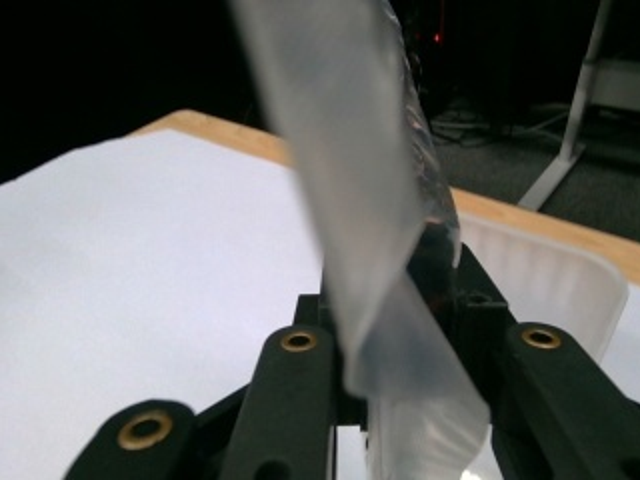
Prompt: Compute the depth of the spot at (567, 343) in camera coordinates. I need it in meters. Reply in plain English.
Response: That's 0.067 m.

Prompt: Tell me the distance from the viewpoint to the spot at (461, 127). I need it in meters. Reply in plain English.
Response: That's 1.878 m.

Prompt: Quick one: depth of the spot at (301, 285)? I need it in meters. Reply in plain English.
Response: Looks like 0.359 m.

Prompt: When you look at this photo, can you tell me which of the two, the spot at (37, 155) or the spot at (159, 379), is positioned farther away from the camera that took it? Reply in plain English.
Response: The spot at (37, 155) lies farther out.

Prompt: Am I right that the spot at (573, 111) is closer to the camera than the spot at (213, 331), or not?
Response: no

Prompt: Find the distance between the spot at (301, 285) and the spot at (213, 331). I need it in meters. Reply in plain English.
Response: Just about 0.076 m.

